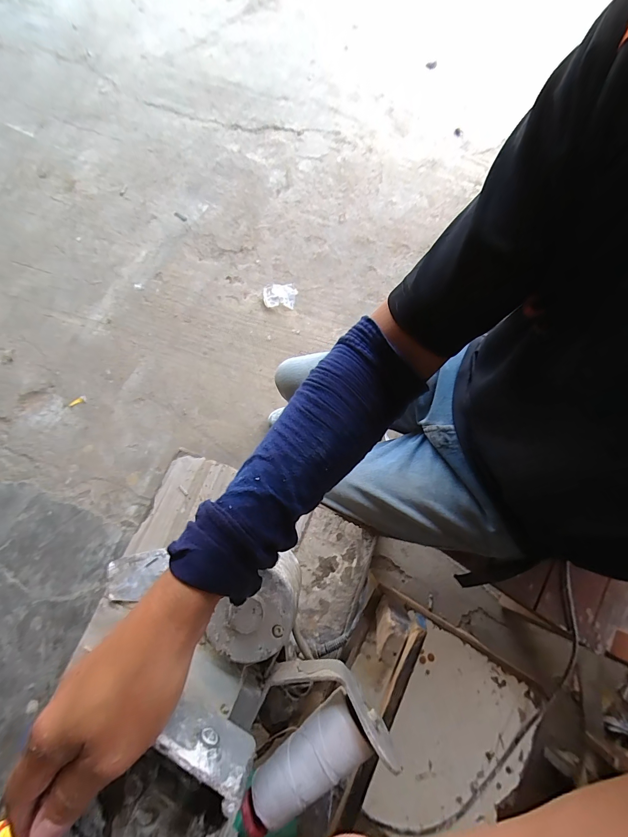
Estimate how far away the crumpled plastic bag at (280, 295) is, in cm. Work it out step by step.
Opposite edges: (261, 295), (297, 295)
Physical size: about 12.8 cm
Size in pixels = 297 - 261 = 36 px
Focal length: about 320 px
Depth = focal length * physical size / size in pixels = 320 * 12.8 / 36 = 113.8 cm
